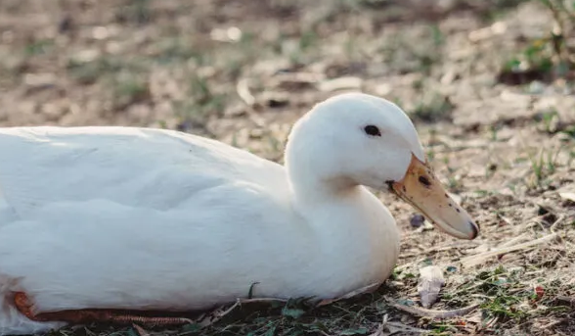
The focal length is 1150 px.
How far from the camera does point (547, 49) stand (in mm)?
6757

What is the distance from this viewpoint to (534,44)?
21.4ft

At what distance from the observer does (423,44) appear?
24.2ft

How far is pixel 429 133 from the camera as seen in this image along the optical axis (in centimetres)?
596

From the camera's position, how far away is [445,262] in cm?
460

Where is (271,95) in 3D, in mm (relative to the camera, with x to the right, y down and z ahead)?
(-95, -427, 6816)

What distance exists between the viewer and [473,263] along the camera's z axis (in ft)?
14.7

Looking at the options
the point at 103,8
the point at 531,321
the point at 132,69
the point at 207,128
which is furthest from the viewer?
the point at 103,8

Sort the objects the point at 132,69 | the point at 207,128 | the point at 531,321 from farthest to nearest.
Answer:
1. the point at 132,69
2. the point at 207,128
3. the point at 531,321

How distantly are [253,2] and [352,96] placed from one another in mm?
4806

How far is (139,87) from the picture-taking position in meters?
7.14

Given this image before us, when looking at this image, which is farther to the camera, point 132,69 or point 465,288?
point 132,69

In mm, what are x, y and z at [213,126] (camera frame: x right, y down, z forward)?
(-414, -230, 6461)

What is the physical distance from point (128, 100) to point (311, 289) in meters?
3.26

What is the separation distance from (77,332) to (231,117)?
2.58m

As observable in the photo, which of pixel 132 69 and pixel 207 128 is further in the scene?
pixel 132 69

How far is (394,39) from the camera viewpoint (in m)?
7.48

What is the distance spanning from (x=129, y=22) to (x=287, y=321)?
5059 mm

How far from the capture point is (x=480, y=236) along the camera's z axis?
477cm

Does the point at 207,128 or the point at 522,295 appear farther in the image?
the point at 207,128

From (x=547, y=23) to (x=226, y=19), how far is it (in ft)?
7.93

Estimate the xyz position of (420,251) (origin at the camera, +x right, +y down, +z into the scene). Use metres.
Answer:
(0.55, 0.34, 4.77)

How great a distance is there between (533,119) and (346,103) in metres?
2.07
